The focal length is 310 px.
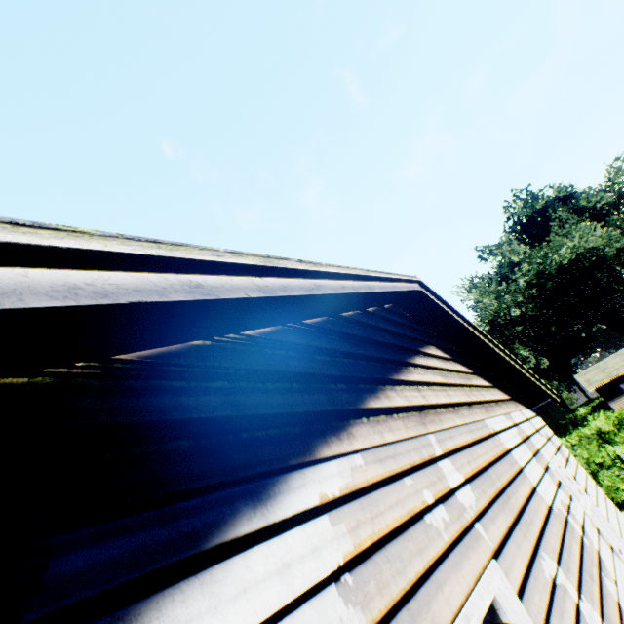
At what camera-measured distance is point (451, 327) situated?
6.03 metres

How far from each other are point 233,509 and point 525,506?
3571 millimetres

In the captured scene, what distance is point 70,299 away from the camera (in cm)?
82

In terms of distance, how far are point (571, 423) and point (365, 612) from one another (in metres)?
65.9

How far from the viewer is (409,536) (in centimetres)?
185

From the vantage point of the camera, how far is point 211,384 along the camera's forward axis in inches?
63.6

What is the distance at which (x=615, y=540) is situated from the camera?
5156 millimetres

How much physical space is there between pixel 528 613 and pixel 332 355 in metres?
2.21

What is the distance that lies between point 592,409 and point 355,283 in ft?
187

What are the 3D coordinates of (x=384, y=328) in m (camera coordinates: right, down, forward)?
(0.98, 0.22, 4.20)

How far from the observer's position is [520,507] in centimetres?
324

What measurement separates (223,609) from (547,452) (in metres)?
6.83

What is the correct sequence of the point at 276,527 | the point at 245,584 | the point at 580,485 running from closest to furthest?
the point at 245,584, the point at 276,527, the point at 580,485

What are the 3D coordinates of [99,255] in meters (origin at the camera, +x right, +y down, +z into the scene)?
(-0.61, -0.16, 0.90)

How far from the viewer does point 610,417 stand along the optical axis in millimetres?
25641

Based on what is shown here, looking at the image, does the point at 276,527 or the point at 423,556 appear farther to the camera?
the point at 423,556

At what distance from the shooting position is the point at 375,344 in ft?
11.7

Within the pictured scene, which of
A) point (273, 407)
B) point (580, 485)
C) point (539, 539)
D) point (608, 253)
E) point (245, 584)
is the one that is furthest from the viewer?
point (608, 253)

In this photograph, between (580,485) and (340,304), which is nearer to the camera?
(340,304)

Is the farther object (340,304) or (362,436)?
(340,304)

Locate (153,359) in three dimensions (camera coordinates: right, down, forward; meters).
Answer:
(-0.76, 0.23, 1.49)

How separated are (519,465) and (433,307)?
2638 mm

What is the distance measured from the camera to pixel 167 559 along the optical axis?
3.35 ft
